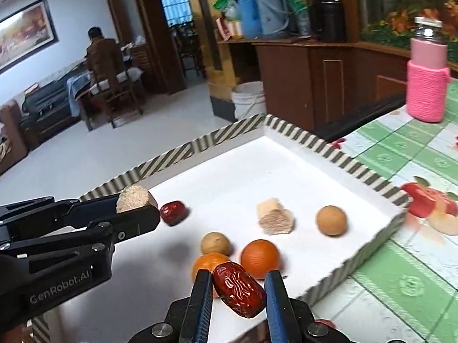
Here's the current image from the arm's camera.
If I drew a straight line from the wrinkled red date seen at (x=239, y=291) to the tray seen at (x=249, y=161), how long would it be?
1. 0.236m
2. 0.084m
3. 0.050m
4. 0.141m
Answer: 1
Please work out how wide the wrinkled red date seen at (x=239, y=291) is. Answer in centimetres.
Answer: 1.7cm
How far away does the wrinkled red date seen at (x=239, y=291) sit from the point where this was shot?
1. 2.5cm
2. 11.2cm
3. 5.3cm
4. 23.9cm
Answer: 2
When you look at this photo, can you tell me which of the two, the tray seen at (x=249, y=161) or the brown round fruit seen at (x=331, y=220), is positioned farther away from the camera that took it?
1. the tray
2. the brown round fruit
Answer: 1
